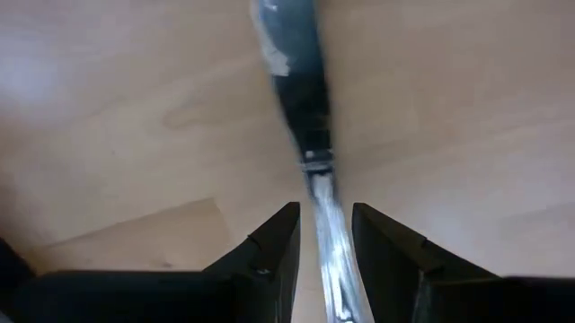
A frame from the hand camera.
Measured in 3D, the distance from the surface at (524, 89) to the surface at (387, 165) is fifty-two millimetres.
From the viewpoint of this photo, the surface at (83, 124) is one hundred nine millimetres away.
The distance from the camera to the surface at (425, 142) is one hundred eight millimetres.
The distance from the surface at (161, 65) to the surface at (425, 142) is ninety-eight millimetres.
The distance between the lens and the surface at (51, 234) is one hundred thirty-one millimetres.
